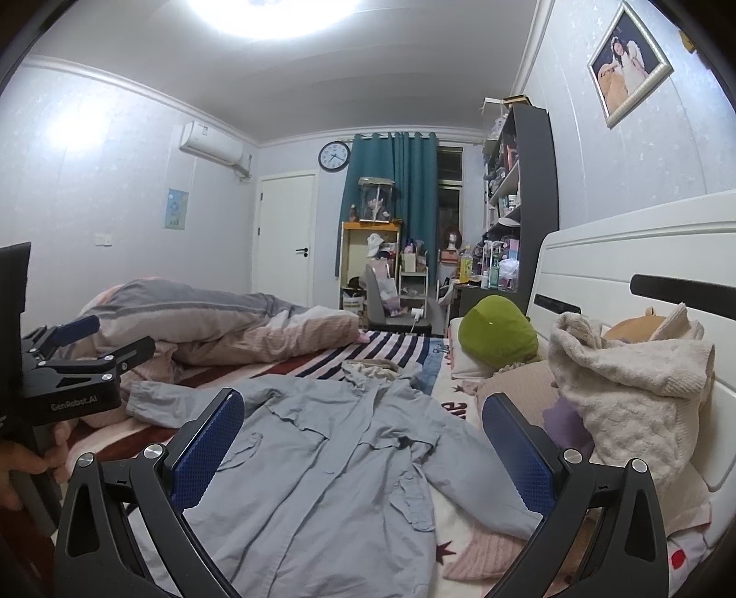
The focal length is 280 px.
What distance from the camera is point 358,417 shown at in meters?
0.661

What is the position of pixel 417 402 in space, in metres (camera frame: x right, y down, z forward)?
(0.145, 0.241, 0.717)

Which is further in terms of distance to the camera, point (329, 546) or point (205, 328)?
point (205, 328)

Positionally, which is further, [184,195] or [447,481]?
[184,195]

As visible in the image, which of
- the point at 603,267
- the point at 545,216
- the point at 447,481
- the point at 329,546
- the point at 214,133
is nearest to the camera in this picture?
the point at 329,546

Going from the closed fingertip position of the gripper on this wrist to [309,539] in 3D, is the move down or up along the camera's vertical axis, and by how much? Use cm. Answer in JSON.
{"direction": "down", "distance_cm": 26.2}

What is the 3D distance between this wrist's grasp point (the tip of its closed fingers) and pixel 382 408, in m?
0.619

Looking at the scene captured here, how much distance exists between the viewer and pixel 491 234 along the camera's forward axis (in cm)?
246.6

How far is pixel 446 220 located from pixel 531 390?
2792 mm

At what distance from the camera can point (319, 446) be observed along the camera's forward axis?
522mm

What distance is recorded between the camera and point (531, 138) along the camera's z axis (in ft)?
4.142

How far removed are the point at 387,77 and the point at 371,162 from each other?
3.749 feet

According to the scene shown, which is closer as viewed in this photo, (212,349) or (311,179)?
(212,349)

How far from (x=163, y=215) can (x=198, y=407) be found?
2.511m

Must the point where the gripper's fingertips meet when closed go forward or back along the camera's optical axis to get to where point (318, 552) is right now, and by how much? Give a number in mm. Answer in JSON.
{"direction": "forward", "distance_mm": 127}

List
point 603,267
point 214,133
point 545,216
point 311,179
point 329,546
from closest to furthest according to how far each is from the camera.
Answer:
point 329,546, point 603,267, point 545,216, point 214,133, point 311,179

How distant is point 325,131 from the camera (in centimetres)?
308.8

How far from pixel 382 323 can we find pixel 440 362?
97.9 cm

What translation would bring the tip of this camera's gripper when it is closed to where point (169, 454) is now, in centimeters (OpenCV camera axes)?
(-6.2, 0.9, -6.4)

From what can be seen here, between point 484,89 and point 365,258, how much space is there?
2250 millimetres

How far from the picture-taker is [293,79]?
1.959 m

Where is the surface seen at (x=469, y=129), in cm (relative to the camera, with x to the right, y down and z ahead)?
(127.3, -217.1, 268.3)

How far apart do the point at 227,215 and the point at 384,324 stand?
246.9 centimetres

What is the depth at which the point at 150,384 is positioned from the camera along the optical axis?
52.7 cm

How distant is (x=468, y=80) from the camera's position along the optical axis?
1785 millimetres

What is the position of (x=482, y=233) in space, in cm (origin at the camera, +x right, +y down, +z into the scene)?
(132.5, -85.7, 285.5)

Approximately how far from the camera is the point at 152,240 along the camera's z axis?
82.25 inches
